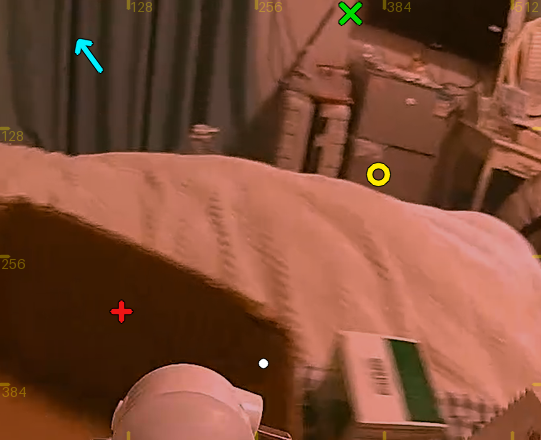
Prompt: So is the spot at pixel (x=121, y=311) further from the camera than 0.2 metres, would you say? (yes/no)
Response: Yes

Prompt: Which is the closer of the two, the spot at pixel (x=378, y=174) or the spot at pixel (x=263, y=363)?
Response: spot at pixel (x=263, y=363)

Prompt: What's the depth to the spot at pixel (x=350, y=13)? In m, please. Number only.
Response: 2.24

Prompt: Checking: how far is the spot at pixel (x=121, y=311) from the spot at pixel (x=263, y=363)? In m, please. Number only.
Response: 0.11

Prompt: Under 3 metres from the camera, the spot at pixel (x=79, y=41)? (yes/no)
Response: Yes

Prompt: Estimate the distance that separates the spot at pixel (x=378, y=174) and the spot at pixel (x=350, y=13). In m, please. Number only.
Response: 0.80

